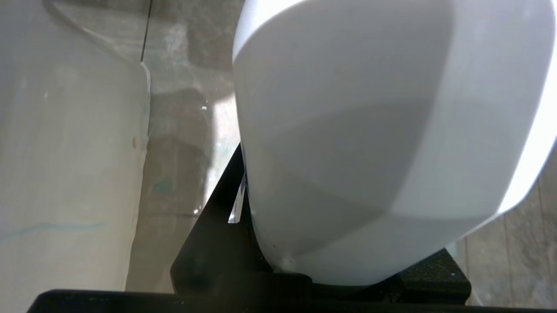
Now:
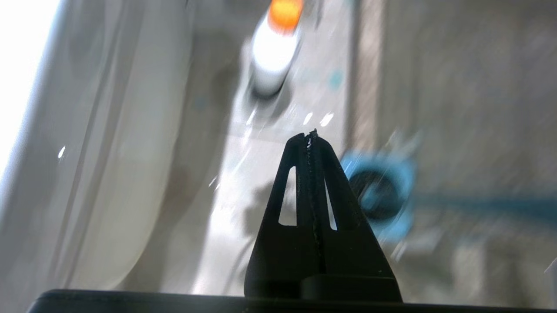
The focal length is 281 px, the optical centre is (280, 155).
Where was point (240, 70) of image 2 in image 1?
[211, 140]
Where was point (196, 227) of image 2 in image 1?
out of view
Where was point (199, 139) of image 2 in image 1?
[162, 234]
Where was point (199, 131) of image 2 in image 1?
[163, 224]
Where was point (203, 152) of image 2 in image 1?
[168, 251]
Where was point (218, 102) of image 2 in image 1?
[185, 184]
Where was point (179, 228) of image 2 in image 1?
out of view
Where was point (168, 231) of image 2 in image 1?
out of view
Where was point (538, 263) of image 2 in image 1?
out of view
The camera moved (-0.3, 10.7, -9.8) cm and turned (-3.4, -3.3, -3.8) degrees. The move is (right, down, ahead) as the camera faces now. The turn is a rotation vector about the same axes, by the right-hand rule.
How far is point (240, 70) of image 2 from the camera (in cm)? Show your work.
Match in image 1: (211, 140)
Lens distortion: small
Without the rotation = (211, 140) rotated by (3.4, 3.3, 3.8) degrees = (229, 120)
Parallax in y = 120 - 70 = 50 px
Pixels from centre = 120 - 155 = -35 px
Depth = (focal length * move down - pixels from centre * move ahead) / parallax = (281 * 10.7 - (-35) * (-9.8)) / 50 = (3006.7 - 343) / 50 = 2663.7 / 50 = 53.3 cm
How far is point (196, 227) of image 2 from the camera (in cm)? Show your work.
Match in image 1: out of view, so can't triangulate
Depth: about 48.2 cm
